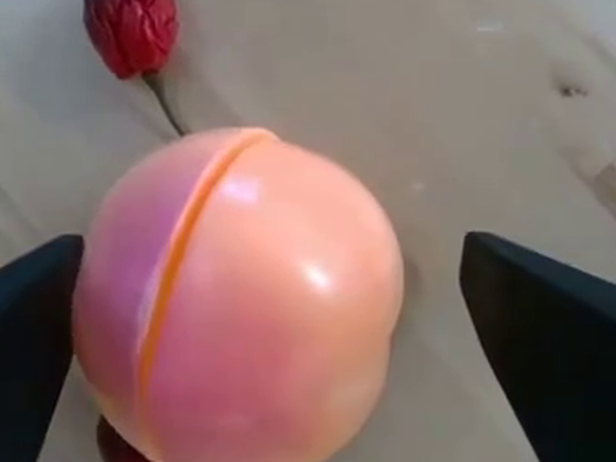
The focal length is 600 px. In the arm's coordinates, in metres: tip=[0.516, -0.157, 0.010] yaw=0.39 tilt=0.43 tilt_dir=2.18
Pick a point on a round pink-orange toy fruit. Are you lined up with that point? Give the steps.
Round pink-orange toy fruit: at (240, 289)
Where the gripper would land: (282, 260)
Gap right in the image ≈ -0.006 m
Gap up in the image ≈ -0.001 m
Image right, in the arm's axes = (cos(yaw), sin(yaw)) = (cos(0.39), sin(0.39)) = (0.925, 0.380)
Image up, in the arm's axes = (-sin(yaw), cos(yaw)) = (-0.380, 0.925)
Move = gap right × image right + gap up × image up = -0.006 × (0.925, 0.380) + (-0.001) × (-0.380, 0.925) = (-0.005, -0.003) m
Target = tip + move = (0.516, -0.157) + (-0.005, -0.003) = (0.511, -0.160) m
Length of the move = √((-0.005)² + (-0.003)²) = 0.006 m
Lined up (within 0.02 m)? 0.006 < 0.02, so yes
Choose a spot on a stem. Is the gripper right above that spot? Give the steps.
Stem: at (150, 79)
Where the gripper would land: (282, 260)
Gap right in the image ≈ -0.026 m
Gap up in the image ≈ 0.034 m
Image right, in the arm's axes = (cos(yaw), sin(yaw)) = (cos(0.39), sin(0.39)) = (0.925, 0.380)
Image up, in the arm's axes = (-sin(yaw), cos(yaw)) = (-0.380, 0.925)
Move = gap right × image right + gap up × image up = -0.026 × (0.925, 0.380) + 0.034 × (-0.380, 0.925) = (-0.037, 0.022) m
Target = tip + move = (0.516, -0.157) + (-0.037, 0.022) = (0.479, -0.135) m
Length of the move = √((-0.037)² + 0.022²) = 0.043 m
Lined up (within 0.02 m)? 0.043 ≥ 0.02, so no
